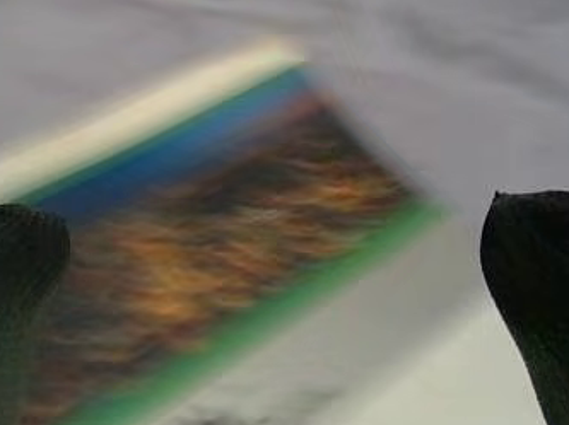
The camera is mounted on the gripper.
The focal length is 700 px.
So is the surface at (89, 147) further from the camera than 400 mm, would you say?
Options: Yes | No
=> No
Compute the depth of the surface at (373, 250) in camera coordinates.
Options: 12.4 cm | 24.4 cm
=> 24.4 cm
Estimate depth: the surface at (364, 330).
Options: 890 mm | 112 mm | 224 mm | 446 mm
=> 224 mm
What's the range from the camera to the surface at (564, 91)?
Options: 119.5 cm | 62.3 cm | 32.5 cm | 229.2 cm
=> 32.5 cm
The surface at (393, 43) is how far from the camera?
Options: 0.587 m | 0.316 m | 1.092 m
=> 0.316 m
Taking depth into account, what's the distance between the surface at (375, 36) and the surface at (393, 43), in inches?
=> 0.4 in
